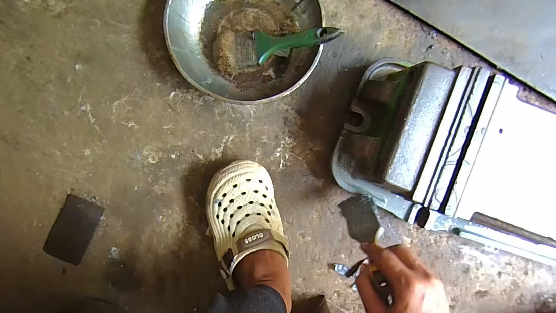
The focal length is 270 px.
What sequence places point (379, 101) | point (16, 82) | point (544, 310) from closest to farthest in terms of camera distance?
point (379, 101) < point (16, 82) < point (544, 310)

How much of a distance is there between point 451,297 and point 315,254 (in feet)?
0.91

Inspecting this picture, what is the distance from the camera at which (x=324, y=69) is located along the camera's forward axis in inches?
19.44

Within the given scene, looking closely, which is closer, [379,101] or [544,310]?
[379,101]

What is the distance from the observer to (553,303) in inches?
20.62

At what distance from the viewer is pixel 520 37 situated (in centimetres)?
50.7

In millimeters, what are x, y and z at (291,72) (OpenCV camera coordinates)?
(24, -149, 478)

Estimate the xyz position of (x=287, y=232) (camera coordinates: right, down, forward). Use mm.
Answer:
(17, 141, 498)

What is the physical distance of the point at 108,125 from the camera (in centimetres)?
48.0

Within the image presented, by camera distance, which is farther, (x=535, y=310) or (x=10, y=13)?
(x=535, y=310)

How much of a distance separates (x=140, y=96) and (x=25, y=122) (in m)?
0.21

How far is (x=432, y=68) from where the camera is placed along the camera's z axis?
365mm

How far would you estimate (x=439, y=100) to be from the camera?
0.36 m

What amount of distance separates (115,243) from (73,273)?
0.10 meters

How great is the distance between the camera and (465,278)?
51.3 centimetres

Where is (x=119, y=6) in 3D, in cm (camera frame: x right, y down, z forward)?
(-28.1, -26.6, 47.6)

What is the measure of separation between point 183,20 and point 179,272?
449mm

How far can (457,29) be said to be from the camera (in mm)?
498

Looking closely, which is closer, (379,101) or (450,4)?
(379,101)

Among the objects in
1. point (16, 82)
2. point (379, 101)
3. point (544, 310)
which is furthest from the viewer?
point (544, 310)

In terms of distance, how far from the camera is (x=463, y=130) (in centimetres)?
36.1

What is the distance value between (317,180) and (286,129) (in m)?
0.11

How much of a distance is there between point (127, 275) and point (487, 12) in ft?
2.73
